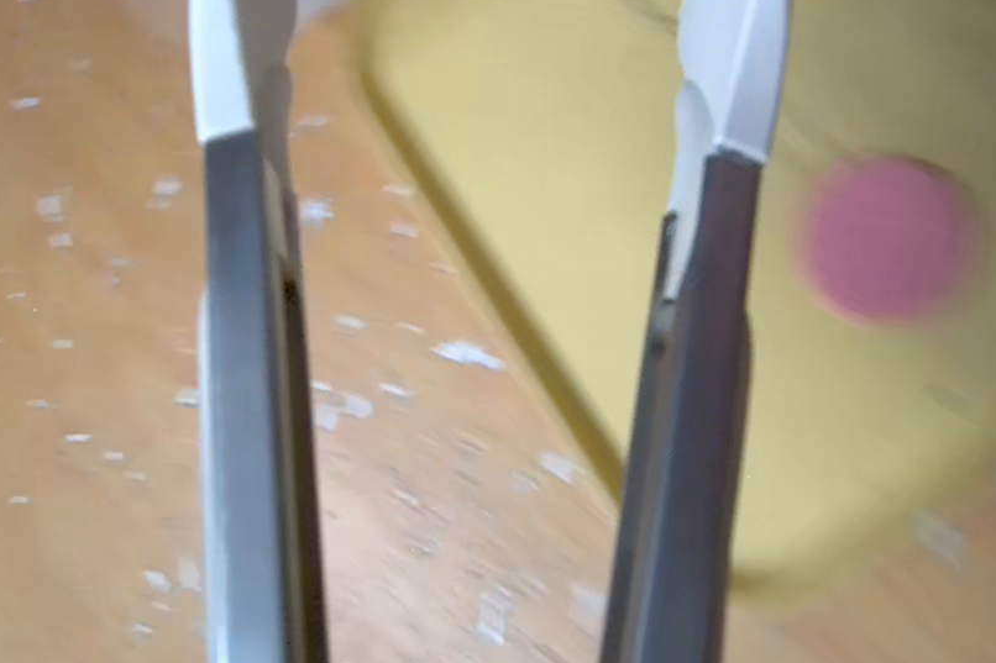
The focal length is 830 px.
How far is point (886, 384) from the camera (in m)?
0.219
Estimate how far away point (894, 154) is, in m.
0.227
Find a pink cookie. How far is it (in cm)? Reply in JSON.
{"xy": [894, 232], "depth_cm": 22.4}
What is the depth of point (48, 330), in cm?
33.0
